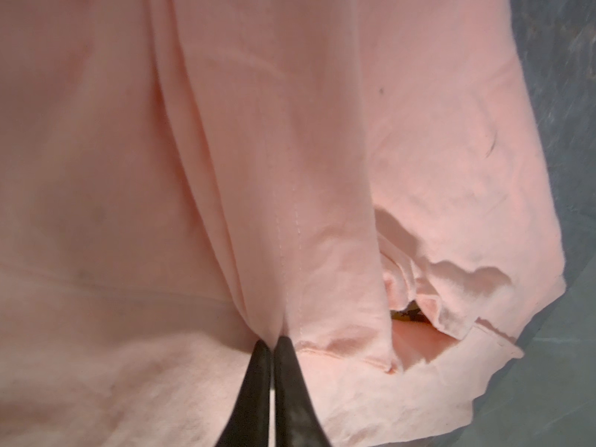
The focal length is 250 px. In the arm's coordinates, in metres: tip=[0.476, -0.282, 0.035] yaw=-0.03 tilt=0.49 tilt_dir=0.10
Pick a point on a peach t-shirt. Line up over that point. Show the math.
Peach t-shirt: at (71, 193)
Going straight down, the gripper lands at: (253, 327)
Offset right in the picture: about -0.048 m
Offset up in the picture: about 0.064 m
Picture right, in the arm's axes = (cos(yaw), sin(yaw)) = (cos(-0.03), sin(-0.03)) = (1.000, -0.030)
Picture up, in the arm's axes = (-sin(yaw), cos(yaw)) = (0.030, 1.000)
Move = offset right * picture right + offset up * picture up = -0.048 * (1.000, -0.030) + 0.064 * (0.030, 1.000) = (-0.046, 0.065) m
Goal = tip + move = (0.476, -0.282) + (-0.046, 0.065) = (0.430, -0.217) m
Length of the move = sqrt((-0.046)^2 + 0.065^2) = 0.080 m
Lined up to begin with (within 0.02 m)? 0.080 >= 0.02, so no
